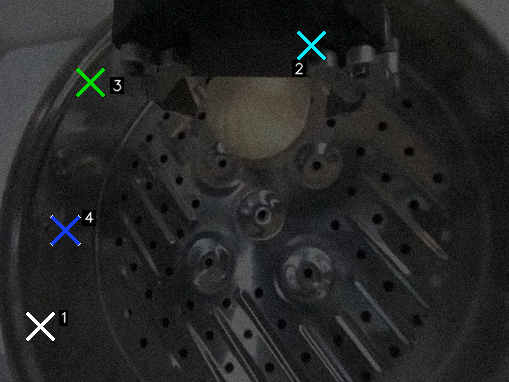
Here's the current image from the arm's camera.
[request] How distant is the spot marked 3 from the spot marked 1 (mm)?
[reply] The distance is about 161 millimetres.
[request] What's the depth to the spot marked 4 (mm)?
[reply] Estimated at 257 millimetres.
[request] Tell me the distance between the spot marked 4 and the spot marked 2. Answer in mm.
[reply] Estimated: 218 millimetres.
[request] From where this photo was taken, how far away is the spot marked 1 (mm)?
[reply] It's 212 millimetres away.
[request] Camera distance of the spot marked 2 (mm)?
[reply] 142 millimetres or so.
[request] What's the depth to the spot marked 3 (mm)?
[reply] The spot marked 3 sits about 246 millimetres away.
